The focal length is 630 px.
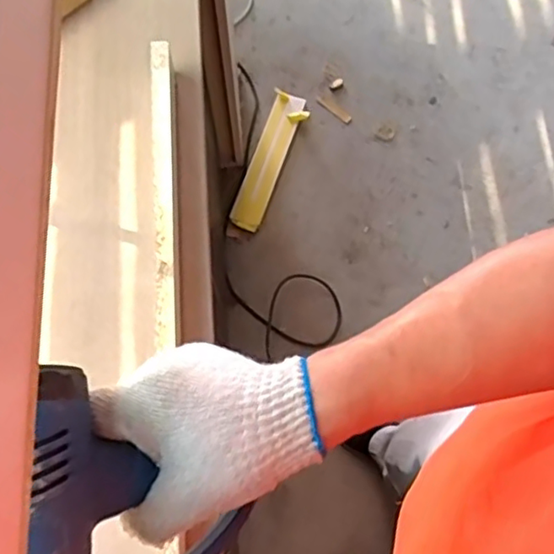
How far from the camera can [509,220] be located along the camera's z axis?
62.09 inches

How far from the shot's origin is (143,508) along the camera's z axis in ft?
1.11

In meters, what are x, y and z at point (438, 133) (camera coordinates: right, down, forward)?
(0.423, -0.374, 1.641)

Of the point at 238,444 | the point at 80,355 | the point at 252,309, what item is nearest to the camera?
the point at 238,444

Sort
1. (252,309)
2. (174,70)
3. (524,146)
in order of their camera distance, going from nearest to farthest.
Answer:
(174,70) < (252,309) < (524,146)

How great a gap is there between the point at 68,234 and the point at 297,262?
881 millimetres

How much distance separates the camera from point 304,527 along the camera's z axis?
1259mm

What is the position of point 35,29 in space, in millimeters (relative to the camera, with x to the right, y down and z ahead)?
(-95, -98, 254)

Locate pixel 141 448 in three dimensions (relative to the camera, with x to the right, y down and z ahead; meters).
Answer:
(-0.073, 0.092, 0.335)

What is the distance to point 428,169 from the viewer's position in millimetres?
1602

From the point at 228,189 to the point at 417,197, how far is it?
1.563ft

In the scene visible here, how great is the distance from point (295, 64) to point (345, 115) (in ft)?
0.69

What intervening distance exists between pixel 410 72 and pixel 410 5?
262mm

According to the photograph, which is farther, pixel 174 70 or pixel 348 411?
pixel 174 70

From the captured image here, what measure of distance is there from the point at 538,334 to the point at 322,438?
0.14 m

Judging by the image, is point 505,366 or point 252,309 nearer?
point 505,366

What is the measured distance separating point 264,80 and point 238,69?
0.253 ft

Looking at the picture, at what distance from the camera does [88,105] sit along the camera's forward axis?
72.6 centimetres

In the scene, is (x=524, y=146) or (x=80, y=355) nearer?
(x=80, y=355)

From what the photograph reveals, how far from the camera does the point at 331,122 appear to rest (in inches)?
64.34

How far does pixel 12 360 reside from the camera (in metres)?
0.20

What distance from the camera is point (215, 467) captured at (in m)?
0.32

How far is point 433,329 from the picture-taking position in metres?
0.35
